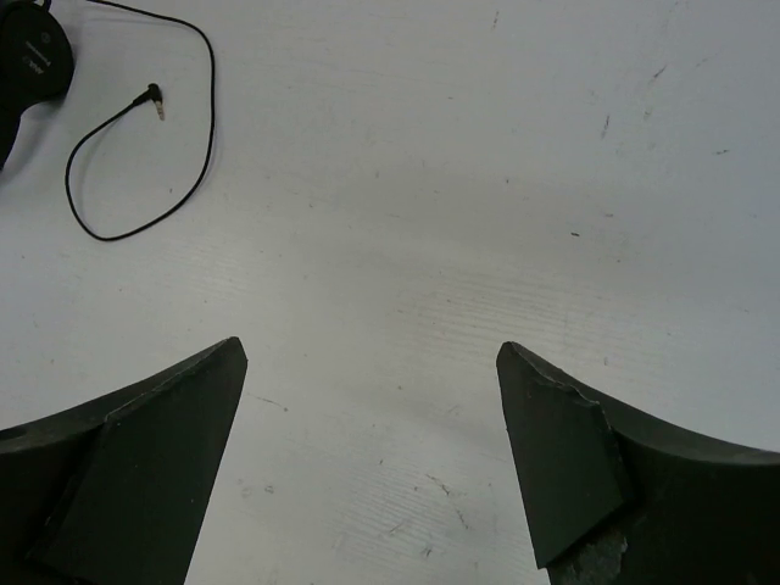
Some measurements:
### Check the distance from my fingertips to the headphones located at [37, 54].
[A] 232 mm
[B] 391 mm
[B] 391 mm

